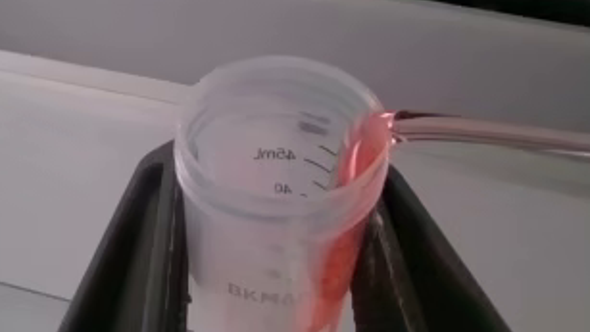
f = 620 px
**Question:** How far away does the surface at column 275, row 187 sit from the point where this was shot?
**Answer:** 121 millimeters

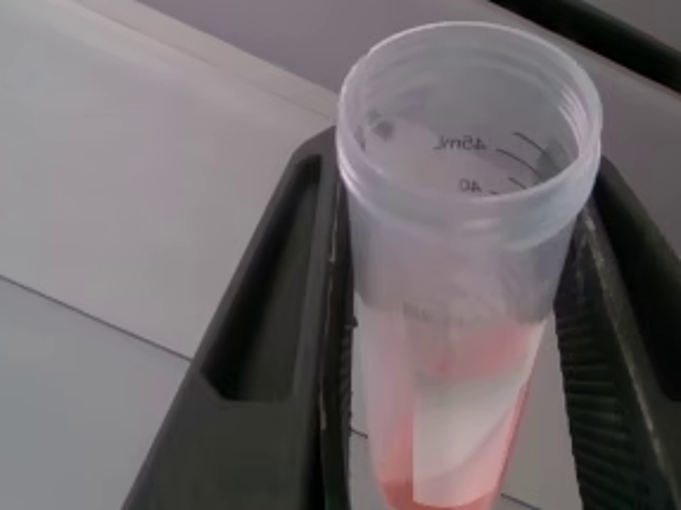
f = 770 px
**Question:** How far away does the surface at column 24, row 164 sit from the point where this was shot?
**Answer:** 936 millimeters

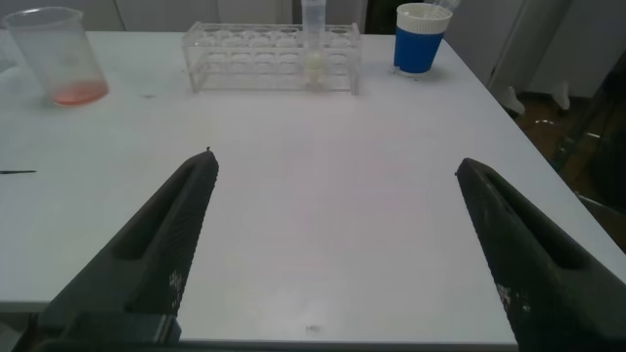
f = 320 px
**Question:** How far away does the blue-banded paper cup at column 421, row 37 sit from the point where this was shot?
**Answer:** 449 millimeters

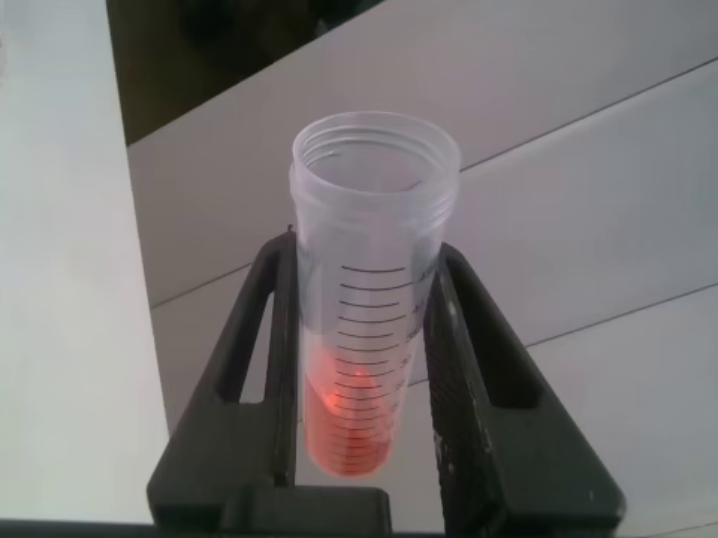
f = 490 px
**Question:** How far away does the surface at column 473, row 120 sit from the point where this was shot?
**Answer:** 1071 millimeters

